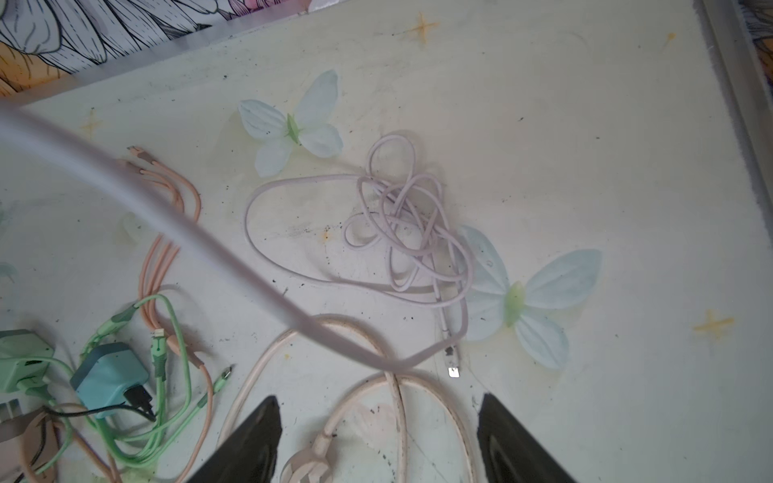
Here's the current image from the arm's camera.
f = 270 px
Measured from the fingertips, the teal charger block near x=111, y=371 is 27.3 cm away.
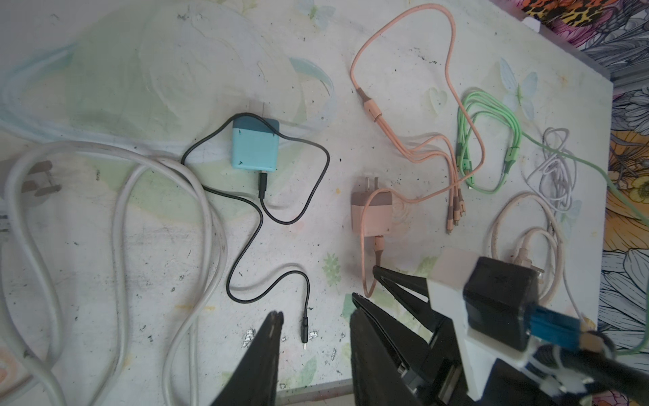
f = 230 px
Measured from the fingertips, the plug near x=379, y=209 is 17.9 cm away.
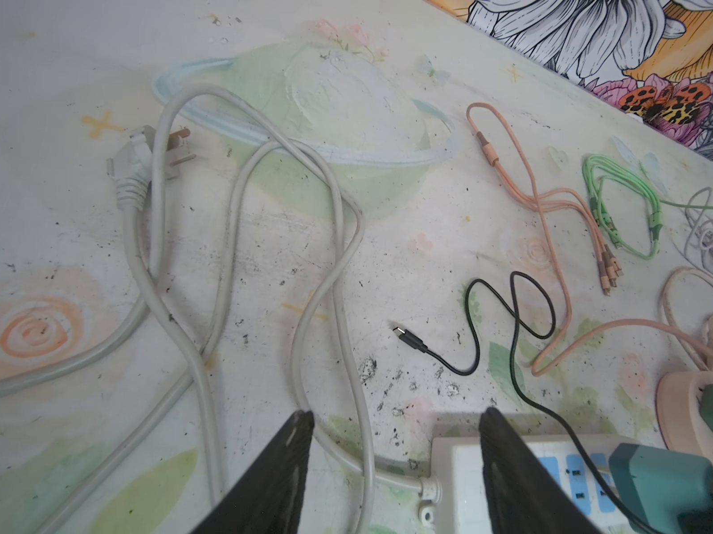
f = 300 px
Measured from the fingertips, the white power strip near x=459, y=514 is 12.9 cm away.
